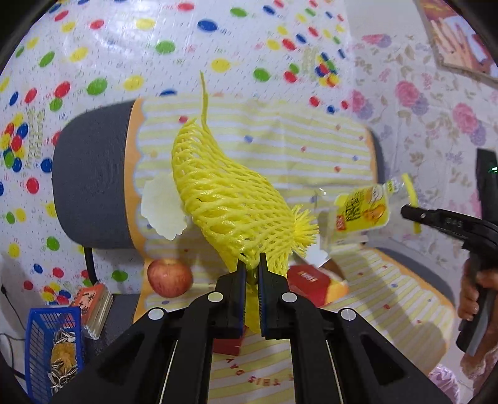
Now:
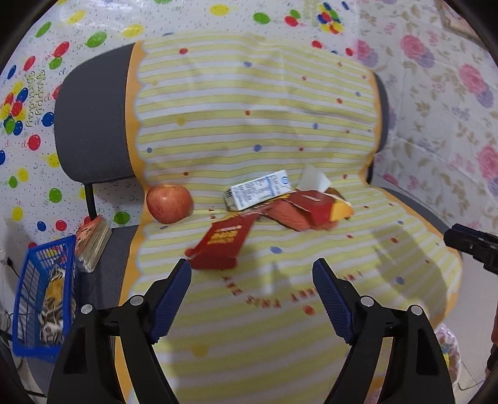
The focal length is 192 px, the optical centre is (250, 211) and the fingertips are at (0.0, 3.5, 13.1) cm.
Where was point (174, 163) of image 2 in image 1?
[174, 240]
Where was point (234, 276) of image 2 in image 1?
[236, 358]
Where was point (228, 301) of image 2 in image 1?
[232, 381]
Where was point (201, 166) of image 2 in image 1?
[200, 245]
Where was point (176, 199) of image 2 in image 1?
[178, 278]
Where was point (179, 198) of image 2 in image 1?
[180, 277]
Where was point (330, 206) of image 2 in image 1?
[326, 288]
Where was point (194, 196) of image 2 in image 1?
[194, 271]
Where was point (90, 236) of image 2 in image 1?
[93, 305]
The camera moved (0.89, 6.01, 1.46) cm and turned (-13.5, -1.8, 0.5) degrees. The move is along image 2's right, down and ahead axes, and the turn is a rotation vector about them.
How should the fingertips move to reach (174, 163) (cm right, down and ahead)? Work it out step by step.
Same point in image 1: (174, 240)
Lens distortion: too large to triangulate
Depth ≈ 30.7 cm
Right of the camera ≈ -13.1 cm
Down from the camera ≈ -8.4 cm
Offset = (right, down, depth) − fingertips = (-13.1, -8.4, 30.7) − (0.0, 3.5, 13.1) = (-13.1, -11.9, 17.6) cm
Between the fingers? no
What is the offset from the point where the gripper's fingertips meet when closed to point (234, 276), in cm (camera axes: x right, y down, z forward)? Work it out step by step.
Same point in image 1: (236, 358)
Lens distortion: too large to triangulate
Depth ≈ 21.3 cm
Right of the camera ≈ -1.8 cm
Down from the camera ≈ 7.5 cm
Offset = (right, down, depth) − fingertips = (-1.8, 7.5, 21.3) − (0.0, 3.5, 13.1) = (-1.8, 4.0, 8.2) cm
Between the fingers? no
